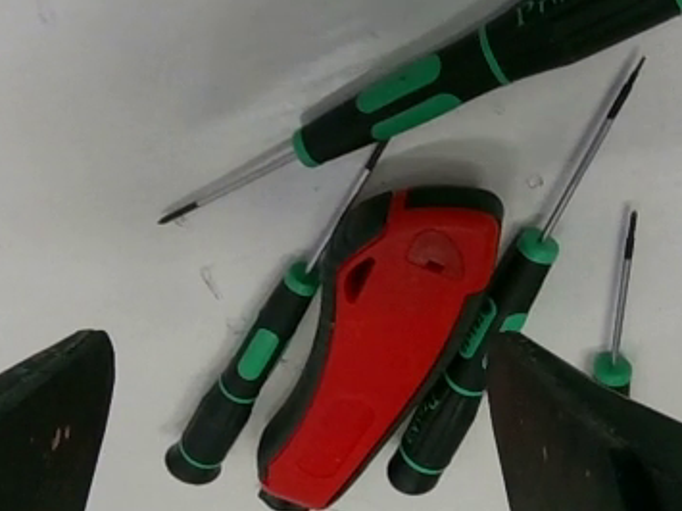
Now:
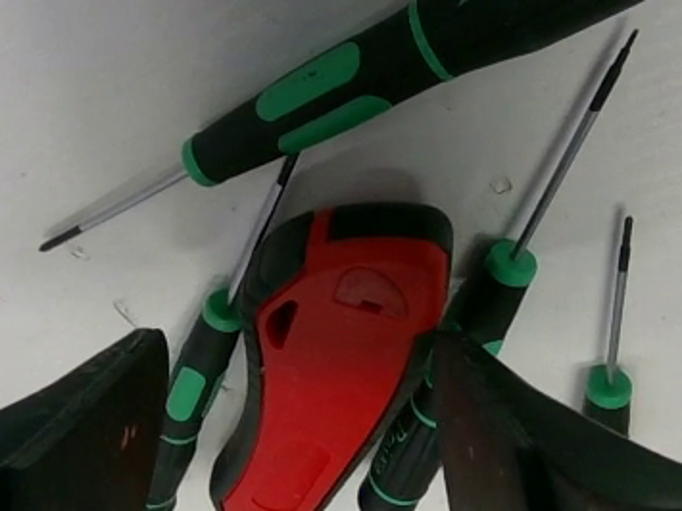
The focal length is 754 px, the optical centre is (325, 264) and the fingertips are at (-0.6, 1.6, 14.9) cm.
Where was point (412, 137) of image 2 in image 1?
[470, 135]
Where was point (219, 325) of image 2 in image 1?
[298, 289]
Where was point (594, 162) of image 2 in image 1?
[607, 166]
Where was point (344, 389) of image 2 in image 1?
[400, 346]
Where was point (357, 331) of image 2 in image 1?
[420, 289]
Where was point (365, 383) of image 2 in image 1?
[418, 341]
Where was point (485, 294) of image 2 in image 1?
[514, 270]
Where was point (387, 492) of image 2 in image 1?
[415, 460]
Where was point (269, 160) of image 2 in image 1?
[363, 145]
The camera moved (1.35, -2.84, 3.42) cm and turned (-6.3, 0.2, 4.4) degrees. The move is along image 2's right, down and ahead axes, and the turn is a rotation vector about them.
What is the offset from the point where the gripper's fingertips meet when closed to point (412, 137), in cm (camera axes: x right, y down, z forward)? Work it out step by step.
Same point in image 1: (470, 135)
Lens distortion: small
With the camera's turn undone = (470, 135) rotated by (6.3, -0.2, -4.4) degrees = (457, 37)
Parallax in y = 37 − 137 = -100 px
Pixels from centre = 37 − 264 = -227 px
Depth = (focal length × move down − pixels from centre × move ahead) / parallax = (754 × (-2.84) − (-227) × 3.42) / (-100) = (-2141.36 − (-776.34)) / (-100) = -1365.02 / (-100) = 13.7 cm
Right of the camera = (x − centre x) × depth / focal length = (412 − 325) × 13.7 / 754 = 1.6 cm
Down from the camera = (y − centre y) × depth / focal length = (137 − 264) × 13.7 / 754 = -2.3 cm
Offset = (right, down, depth) − fingertips = (1.6, -2.3, 13.7) − (-0.6, 1.6, 14.9) = (2.2, -3.9, -1.2) cm
Is that point where the fingertips would close? no
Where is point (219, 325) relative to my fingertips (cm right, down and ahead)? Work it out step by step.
Same point in image 1: (298, 289)
Lens distortion: small
With the camera's turn undone = (298, 289) rotated by (6.3, -0.2, -4.4) degrees = (294, 208)
Parallax in y = 208 − 325 = -117 px
Pixels from centre = 208 − 264 = -56 px
Depth = (focal length × move down − pixels from centre × move ahead) / parallax = (754 × (-2.84) − (-56) × 3.42) / (-117) = (-2141.36 − (-191.52)) / (-117) = -1949.84 / (-117) = 16.7 cm
Right of the camera = (x − centre x) × depth / focal length = (219 − 325) × 16.7 / 754 = -2.3 cm
Down from the camera = (y − centre y) × depth / focal length = (325 − 264) × 16.7 / 754 = 1.4 cm
Offset = (right, down, depth) − fingertips = (-2.3, 1.4, 16.7) − (-0.6, 1.6, 14.9) = (-1.7, -0.2, 1.8) cm
Is that point where the fingertips would close? maybe
